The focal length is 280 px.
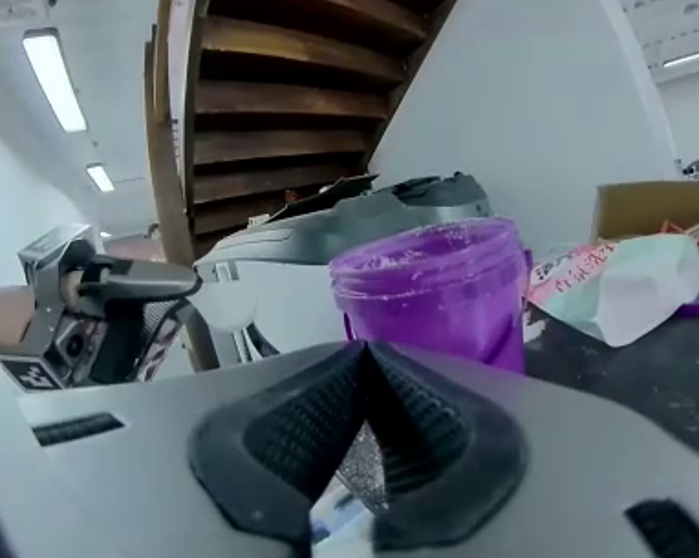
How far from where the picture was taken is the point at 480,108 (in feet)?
3.82

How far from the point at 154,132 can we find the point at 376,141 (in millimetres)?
1407

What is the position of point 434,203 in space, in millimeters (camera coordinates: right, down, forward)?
(346, -297, 1053)

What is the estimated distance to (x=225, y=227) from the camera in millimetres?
1657

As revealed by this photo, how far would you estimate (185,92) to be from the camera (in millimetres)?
838

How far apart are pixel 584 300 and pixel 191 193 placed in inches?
63.24

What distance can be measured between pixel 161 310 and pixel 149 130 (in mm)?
1590

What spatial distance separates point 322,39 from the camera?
3.279 feet

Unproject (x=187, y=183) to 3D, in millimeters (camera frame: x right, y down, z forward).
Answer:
(-836, -443, 1252)

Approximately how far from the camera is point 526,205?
122.4 centimetres

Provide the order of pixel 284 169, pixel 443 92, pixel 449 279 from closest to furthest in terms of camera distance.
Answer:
1. pixel 449 279
2. pixel 443 92
3. pixel 284 169

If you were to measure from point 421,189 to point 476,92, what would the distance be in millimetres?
694

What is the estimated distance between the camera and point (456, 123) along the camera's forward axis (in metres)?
1.29

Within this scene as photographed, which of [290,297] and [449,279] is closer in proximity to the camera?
[449,279]

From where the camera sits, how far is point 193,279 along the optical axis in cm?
23.1

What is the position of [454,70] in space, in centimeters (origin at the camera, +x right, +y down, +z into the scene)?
(57.5, -112.3, 115.3)

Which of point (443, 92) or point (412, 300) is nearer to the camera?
point (412, 300)

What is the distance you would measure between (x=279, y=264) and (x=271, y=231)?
0.10 metres

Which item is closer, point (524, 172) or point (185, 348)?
point (524, 172)

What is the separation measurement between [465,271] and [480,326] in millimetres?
43

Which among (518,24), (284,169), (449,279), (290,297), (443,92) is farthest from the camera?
(284,169)

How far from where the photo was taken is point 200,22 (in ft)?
2.07

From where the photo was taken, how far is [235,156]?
1.30 meters
